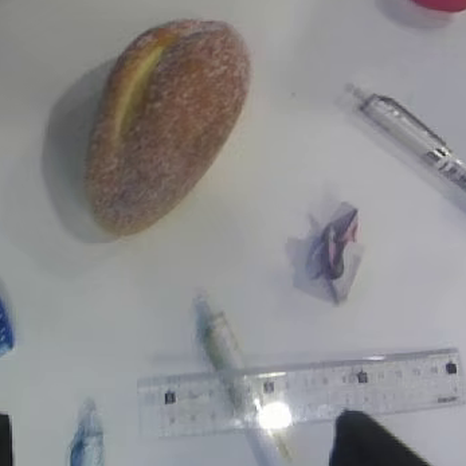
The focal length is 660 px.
Suppose the ruler seen at [380, 384] leans over sideways onto the bread seen at [177, 85]. Which side of the ruler seen at [380, 384] should be propped, left or right, camera's view? Answer: left
Swinging the camera to the left, is the ruler seen at [380, 384] lost from view earlier or later than the middle of the current shot? Answer: earlier
Pulling a blind down over this picture from the top, which disappears first: the ruler seen at [380, 384] or the bread seen at [177, 85]? Answer: the bread
